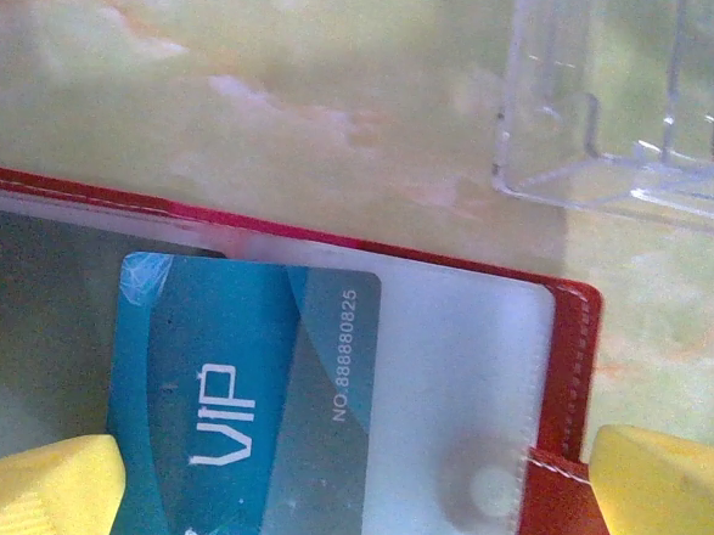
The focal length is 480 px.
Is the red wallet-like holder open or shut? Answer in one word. Open
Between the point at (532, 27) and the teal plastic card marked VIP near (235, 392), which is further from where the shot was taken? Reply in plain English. Between the teal plastic card marked VIP near (235, 392) and the point at (532, 27), the more distant from the lens is the point at (532, 27).
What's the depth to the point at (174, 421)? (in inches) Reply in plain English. The point at (174, 421) has a depth from the camera of 3.6 inches.
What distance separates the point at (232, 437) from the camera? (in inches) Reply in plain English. Along the camera's viewing axis, the point at (232, 437) is 3.6 inches out.
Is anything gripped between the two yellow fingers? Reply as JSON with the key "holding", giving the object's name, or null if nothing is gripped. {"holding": null}
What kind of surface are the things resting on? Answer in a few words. A pale, marble-patterned surface
